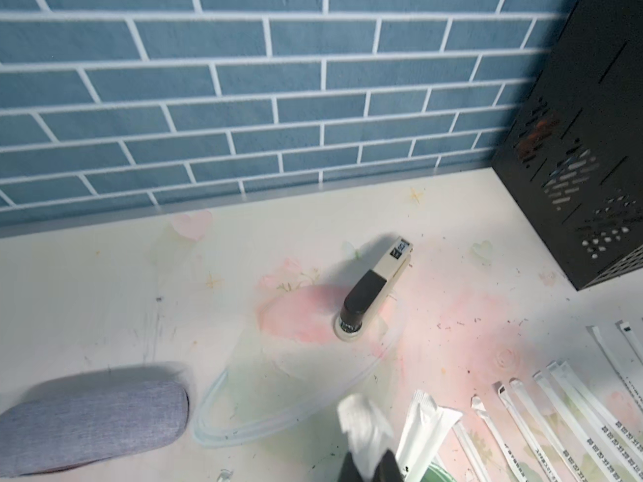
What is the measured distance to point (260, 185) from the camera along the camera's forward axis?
20.90 inches

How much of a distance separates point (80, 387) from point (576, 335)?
0.594 meters

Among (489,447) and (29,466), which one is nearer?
(29,466)

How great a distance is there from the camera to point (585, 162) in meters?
0.398

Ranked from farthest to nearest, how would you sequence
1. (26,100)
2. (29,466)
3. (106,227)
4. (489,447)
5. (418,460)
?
(106,227), (26,100), (489,447), (29,466), (418,460)

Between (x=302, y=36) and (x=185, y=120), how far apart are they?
0.165 metres

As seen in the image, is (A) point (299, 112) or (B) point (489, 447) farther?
(A) point (299, 112)

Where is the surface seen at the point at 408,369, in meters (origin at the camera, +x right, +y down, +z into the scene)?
(0.106, 0.145, 0.374)

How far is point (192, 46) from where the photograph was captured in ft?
1.218

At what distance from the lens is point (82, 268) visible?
444mm

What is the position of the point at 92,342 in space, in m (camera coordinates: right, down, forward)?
(-0.245, 0.106, 0.394)

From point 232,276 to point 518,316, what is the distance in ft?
1.265

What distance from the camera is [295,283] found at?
43.6 cm

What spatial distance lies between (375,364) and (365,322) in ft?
0.161

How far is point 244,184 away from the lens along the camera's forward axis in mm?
525

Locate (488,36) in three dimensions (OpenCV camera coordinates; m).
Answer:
(0.218, -0.246, 0.419)

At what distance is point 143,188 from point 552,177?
580mm

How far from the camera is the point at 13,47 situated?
13.75 inches

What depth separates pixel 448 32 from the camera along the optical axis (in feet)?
1.331

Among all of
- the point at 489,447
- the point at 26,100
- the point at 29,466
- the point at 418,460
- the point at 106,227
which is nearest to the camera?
the point at 418,460

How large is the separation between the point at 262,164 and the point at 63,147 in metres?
0.217

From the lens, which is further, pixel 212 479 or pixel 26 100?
pixel 26 100

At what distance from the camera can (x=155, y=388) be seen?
1.106 ft
